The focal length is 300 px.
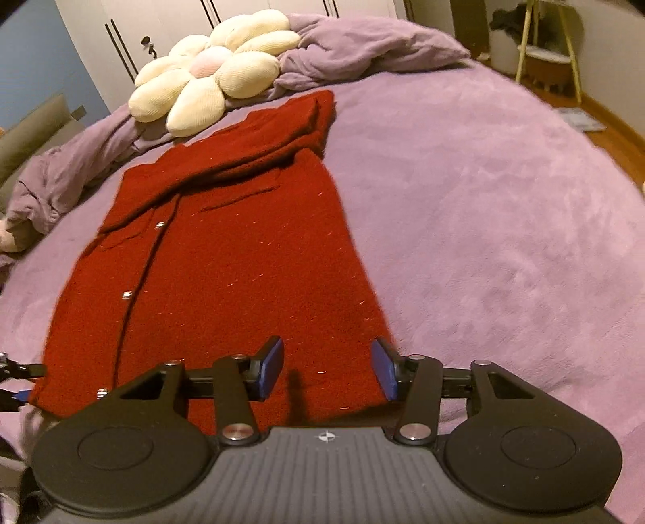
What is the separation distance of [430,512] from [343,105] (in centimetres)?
55.0

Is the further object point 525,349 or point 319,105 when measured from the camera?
point 319,105

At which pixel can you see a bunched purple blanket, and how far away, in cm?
[363, 44], 50.6 cm

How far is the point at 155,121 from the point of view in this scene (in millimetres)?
688

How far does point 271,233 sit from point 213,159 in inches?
8.34

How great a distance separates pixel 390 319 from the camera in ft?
0.654

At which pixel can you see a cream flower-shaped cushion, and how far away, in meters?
(210, 76), 0.656 meters

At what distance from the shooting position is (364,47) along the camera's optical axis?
0.503m

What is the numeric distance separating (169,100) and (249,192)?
0.592m

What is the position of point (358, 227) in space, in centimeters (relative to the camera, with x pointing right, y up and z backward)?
(2.9, 4.2, -27.0)

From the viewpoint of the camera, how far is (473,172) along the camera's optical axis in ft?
0.889

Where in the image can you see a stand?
(552,53)

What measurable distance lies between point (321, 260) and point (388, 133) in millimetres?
237

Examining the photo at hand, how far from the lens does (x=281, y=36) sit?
24.69 inches

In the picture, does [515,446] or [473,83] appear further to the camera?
[473,83]

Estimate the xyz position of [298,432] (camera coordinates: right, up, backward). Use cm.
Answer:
(-0.6, -3.4, -5.9)

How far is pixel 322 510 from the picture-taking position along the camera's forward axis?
3.7cm

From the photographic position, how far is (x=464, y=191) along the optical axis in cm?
25.8

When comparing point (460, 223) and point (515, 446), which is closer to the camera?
point (515, 446)

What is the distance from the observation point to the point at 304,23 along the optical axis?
0.732 meters
